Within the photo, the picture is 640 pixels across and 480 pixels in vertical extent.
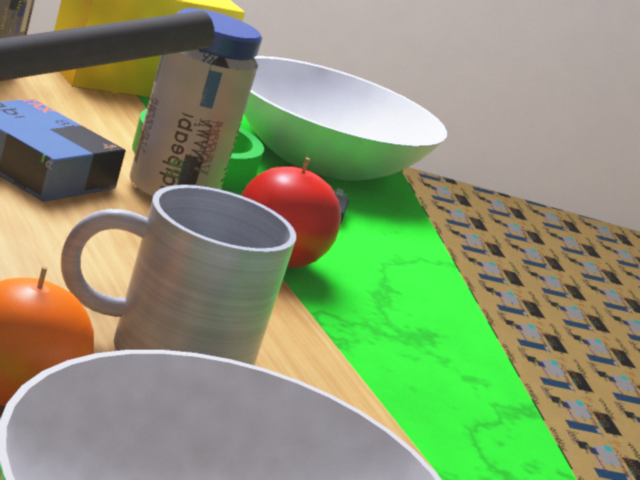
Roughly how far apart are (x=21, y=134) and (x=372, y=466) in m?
0.371

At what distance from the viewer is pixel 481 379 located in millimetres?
781

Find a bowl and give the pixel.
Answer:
(340, 112)

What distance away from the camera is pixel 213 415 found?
23.13 inches

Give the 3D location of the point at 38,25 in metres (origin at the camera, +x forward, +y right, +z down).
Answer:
(4.024, -0.849, -0.647)

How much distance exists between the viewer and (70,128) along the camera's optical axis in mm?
870

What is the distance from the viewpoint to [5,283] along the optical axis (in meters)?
0.587

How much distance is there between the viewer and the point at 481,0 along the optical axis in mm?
4069

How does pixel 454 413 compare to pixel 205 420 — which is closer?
pixel 205 420

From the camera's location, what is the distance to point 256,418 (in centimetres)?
59.1

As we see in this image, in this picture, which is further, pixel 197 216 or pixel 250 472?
pixel 197 216

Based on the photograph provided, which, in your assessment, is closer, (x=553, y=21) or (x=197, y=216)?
(x=197, y=216)

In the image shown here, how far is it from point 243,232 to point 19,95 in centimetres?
35.7

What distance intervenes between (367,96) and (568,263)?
2818mm

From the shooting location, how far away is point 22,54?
0.682 metres

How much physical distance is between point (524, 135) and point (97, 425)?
3.782m

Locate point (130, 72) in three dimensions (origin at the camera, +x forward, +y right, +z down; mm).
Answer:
(1064, -151, -134)

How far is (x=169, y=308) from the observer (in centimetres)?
64.6

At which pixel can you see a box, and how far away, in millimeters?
[54,153], 820 millimeters
